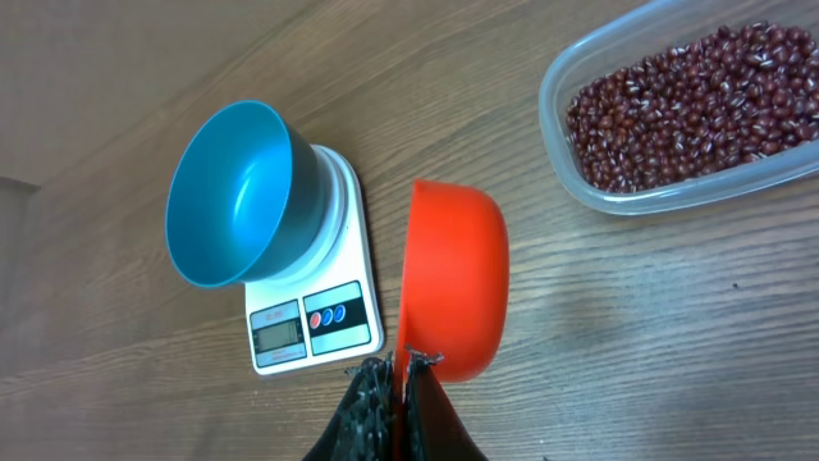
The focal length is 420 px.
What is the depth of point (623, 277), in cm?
28.0
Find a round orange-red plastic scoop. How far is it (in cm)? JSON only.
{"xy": [456, 254], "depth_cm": 10.5}
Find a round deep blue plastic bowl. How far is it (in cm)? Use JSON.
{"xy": [246, 196], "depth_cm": 42.9}
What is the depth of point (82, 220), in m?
0.714
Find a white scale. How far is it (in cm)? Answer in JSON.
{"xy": [311, 306], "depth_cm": 38.5}
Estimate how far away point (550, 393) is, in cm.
28.7
